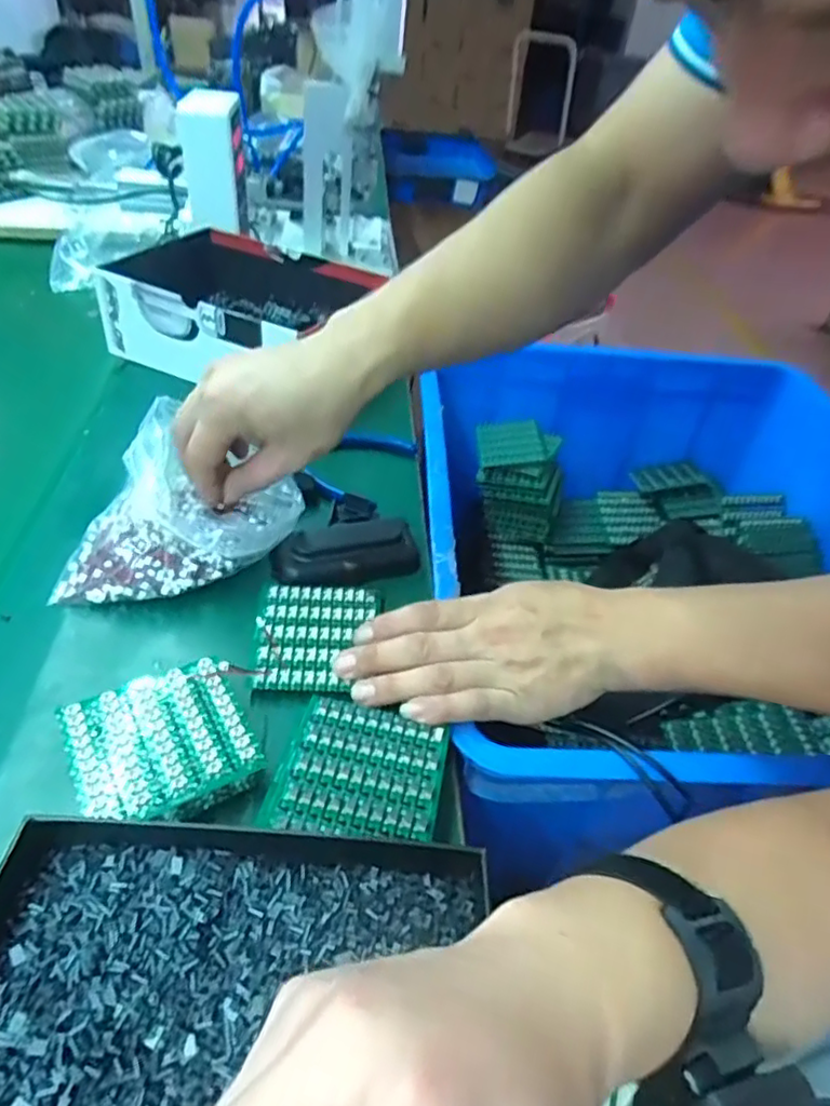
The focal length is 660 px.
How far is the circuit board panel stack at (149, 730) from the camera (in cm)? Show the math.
Edge pixels: (71, 777), (248, 722)
Real size ≈ 10.0 cm
Size in the image = √((248 − 71)² + (777 − 722)²) = 185 px
Depth = focal length × real size ÷ size in the image = 660 × 10.0 ÷ 185 = 35.7 cm
